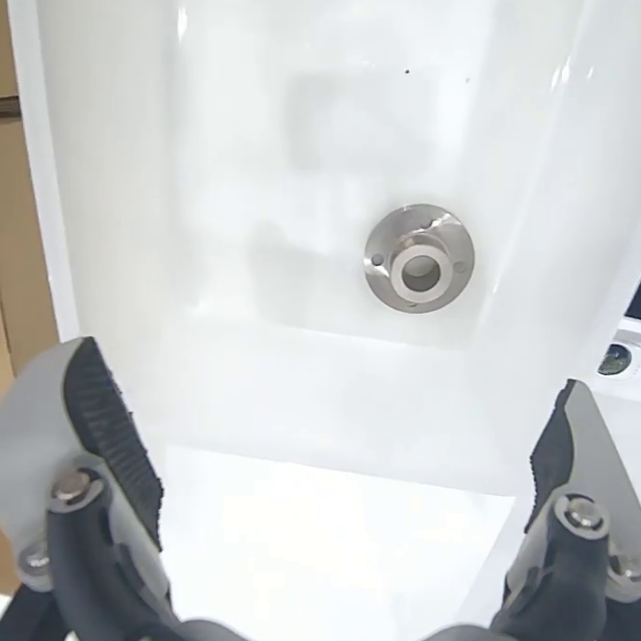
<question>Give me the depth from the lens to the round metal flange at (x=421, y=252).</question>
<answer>8.5 inches</answer>
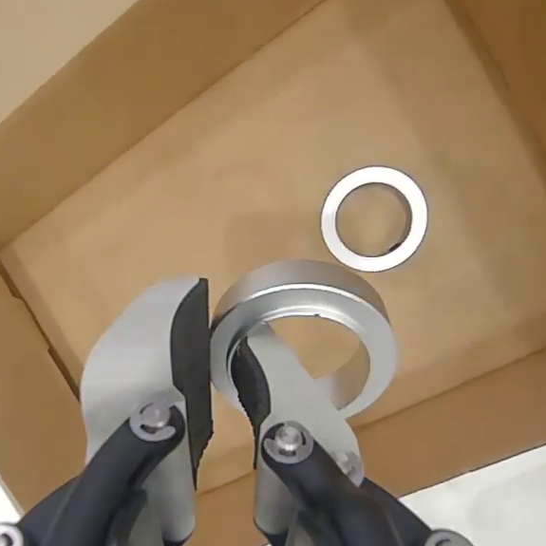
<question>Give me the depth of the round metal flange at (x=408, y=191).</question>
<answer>8.3 inches</answer>
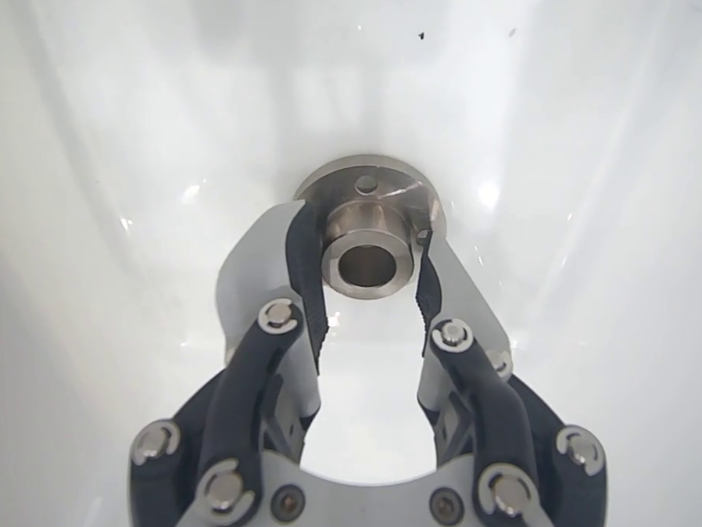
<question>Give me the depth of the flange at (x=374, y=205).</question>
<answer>4.9 inches</answer>
